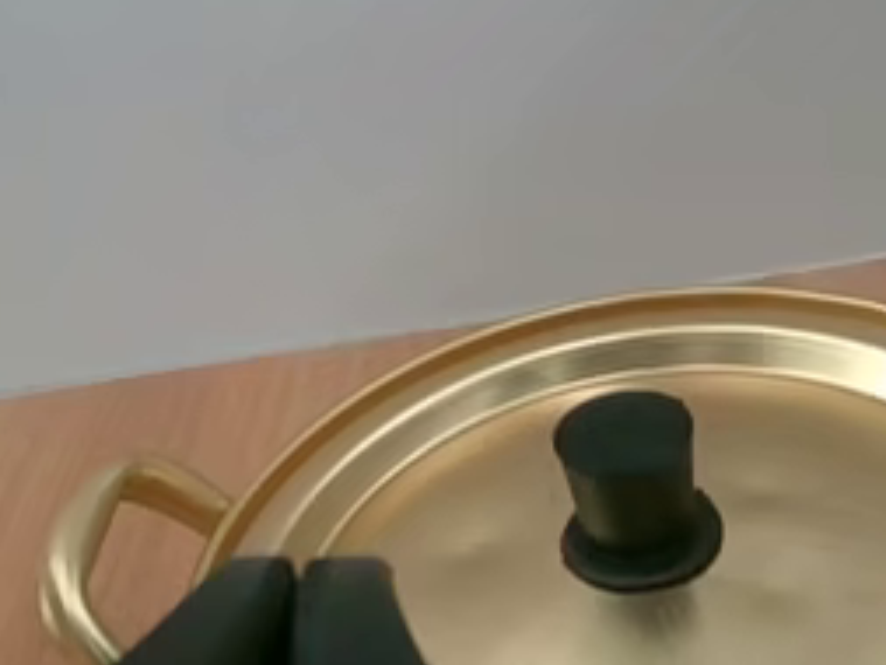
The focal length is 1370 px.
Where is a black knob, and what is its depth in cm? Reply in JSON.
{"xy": [639, 488], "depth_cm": 21.5}
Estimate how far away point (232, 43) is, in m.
0.396
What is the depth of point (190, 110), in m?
0.407
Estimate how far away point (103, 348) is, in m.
0.451
